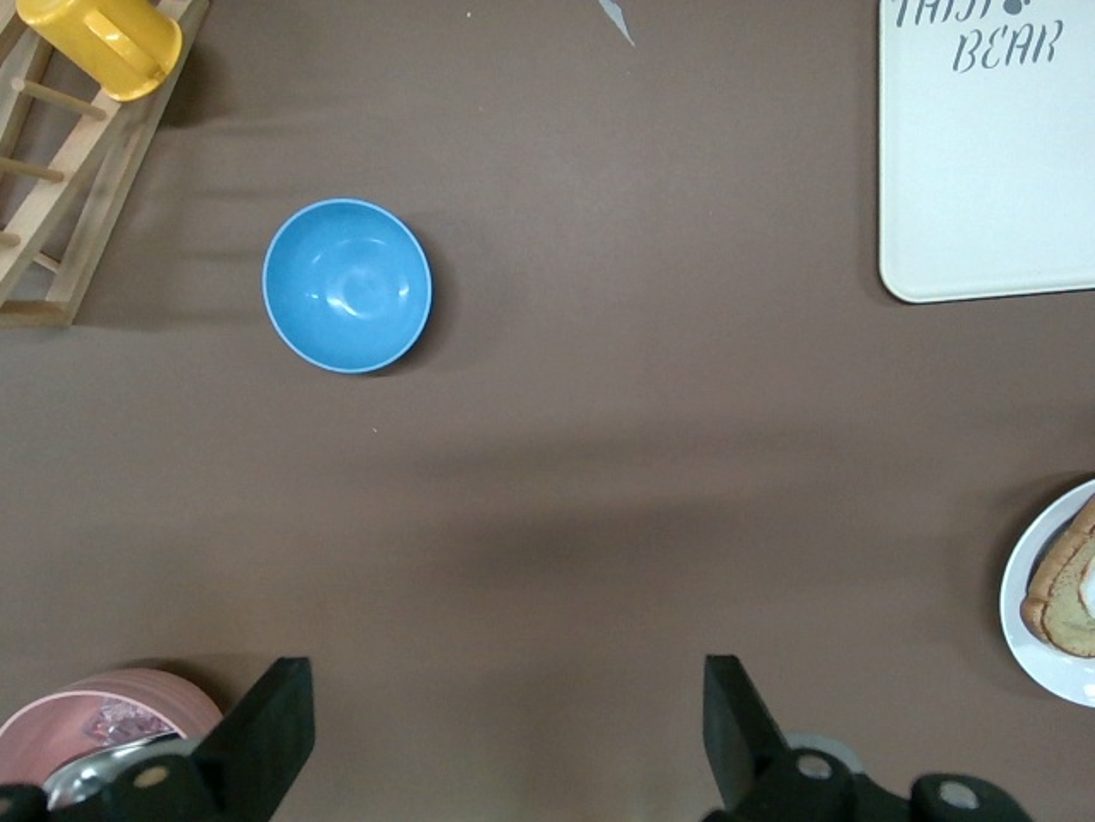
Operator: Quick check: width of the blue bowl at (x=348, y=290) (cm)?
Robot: approx. 13.1 cm
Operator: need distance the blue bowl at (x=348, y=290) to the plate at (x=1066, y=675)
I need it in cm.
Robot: approx. 71.8 cm
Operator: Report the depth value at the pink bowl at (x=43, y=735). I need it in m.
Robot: approx. 0.600 m
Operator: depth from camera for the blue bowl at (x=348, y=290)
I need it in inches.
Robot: approx. 22.0 in
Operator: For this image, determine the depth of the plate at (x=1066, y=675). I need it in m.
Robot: approx. 0.588 m
